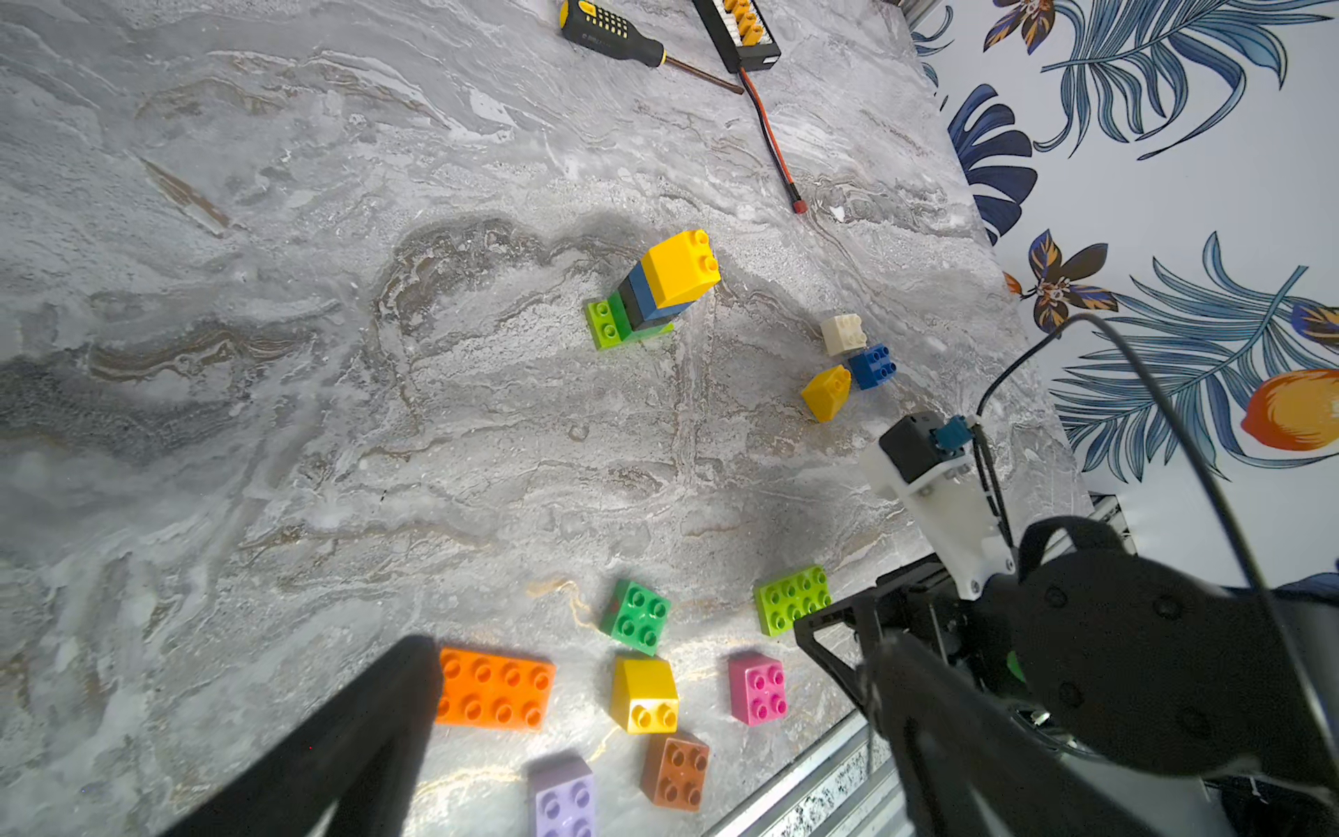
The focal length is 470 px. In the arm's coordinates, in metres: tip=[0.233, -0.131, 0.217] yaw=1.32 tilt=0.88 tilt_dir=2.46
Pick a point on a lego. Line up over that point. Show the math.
Lego: at (495, 690)
Where the gripper would land: (498, 591)
Error right in the picture ≈ 0.001 m
Error up in the picture ≈ -0.046 m
Picture right, in the arm's axes = (cos(yaw), sin(yaw)) = (cos(1.32), sin(1.32)) = (0.248, 0.969)
Picture up, in the arm's axes = (-sin(yaw), cos(yaw)) = (-0.969, 0.248)
Move = error right · picture right + error up · picture up = 0.001 · (0.248, 0.969) + (-0.046) · (-0.969, 0.248) = (0.045, -0.010) m
Goal = tip + move = (0.233, -0.131) + (0.045, -0.010) = (0.278, -0.141) m
Length of the move = √(0.045² + (-0.010)²) = 0.046 m
Lined up to begin with (within 0.02 m)? 0.046 ≥ 0.02, so no
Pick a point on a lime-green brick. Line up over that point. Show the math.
Lime-green brick: at (792, 597)
Where the gripper would land: (498, 591)
Error right in the picture ≈ 0.210 m
Error up in the picture ≈ -0.009 m
Picture right, in the arm's axes = (cos(yaw), sin(yaw)) = (cos(1.32), sin(1.32)) = (0.248, 0.969)
Picture up, in the arm's axes = (-sin(yaw), cos(yaw)) = (-0.969, 0.248)
Move = error right · picture right + error up · picture up = 0.210 · (0.248, 0.969) + (-0.009) · (-0.969, 0.248) = (0.061, 0.201) m
Goal = tip + move = (0.233, -0.131) + (0.061, 0.201) = (0.294, 0.070) m
Length of the move = √(0.061² + 0.201²) = 0.210 m
Lined up to begin with (within 0.02 m)? 0.210 ≥ 0.02, so no
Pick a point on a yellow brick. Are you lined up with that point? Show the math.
Yellow brick: at (681, 266)
Where the gripper would land: (498, 591)
Error right in the picture ≈ 0.073 m
Error up in the picture ≈ 0.171 m
Picture right, in the arm's axes = (cos(yaw), sin(yaw)) = (cos(1.32), sin(1.32)) = (0.248, 0.969)
Picture up, in the arm's axes = (-sin(yaw), cos(yaw)) = (-0.969, 0.248)
Move = error right · picture right + error up · picture up = 0.073 · (0.248, 0.969) + 0.171 · (-0.969, 0.248) = (-0.148, 0.113) m
Goal = tip + move = (0.233, -0.131) + (-0.148, 0.113) = (0.085, -0.018) m
Length of the move = √((-0.148)² + 0.113²) = 0.186 m
Lined up (within 0.02 m)? 0.186 ≥ 0.02, so no
